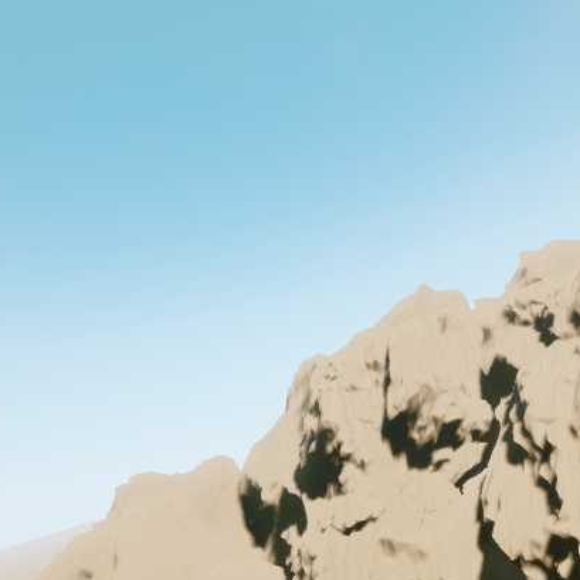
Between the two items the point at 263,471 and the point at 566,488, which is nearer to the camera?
the point at 566,488

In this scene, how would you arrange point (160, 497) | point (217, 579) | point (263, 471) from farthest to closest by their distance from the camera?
point (160, 497)
point (263, 471)
point (217, 579)

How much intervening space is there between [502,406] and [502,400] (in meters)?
1.49

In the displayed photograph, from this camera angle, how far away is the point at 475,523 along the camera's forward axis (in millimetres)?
52510

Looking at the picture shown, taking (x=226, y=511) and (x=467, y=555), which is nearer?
(x=467, y=555)

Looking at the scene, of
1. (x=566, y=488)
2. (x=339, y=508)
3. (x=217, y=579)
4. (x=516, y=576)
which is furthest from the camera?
(x=217, y=579)

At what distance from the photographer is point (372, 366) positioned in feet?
200

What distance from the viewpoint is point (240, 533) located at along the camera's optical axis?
78.9m

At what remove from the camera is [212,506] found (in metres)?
81.5

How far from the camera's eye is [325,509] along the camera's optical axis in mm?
59627

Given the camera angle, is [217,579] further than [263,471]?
No

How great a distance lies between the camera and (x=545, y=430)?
48.1 m

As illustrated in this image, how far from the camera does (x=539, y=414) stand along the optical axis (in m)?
48.9

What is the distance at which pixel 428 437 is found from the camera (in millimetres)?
62174

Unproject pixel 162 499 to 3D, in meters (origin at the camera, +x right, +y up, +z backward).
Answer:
(-22.31, -36.31, -82.37)

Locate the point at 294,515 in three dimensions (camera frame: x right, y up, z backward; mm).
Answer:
(540, -32178, -68705)

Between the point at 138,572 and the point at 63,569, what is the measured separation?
17353 millimetres

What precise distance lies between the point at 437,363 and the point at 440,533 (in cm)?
1948

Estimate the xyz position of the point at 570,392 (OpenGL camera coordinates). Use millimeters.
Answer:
(28302, -10159, -47790)

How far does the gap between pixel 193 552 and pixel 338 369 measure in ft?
128

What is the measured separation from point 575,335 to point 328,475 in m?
34.4

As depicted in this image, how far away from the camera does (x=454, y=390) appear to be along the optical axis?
62741mm

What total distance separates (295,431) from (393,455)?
2055 centimetres
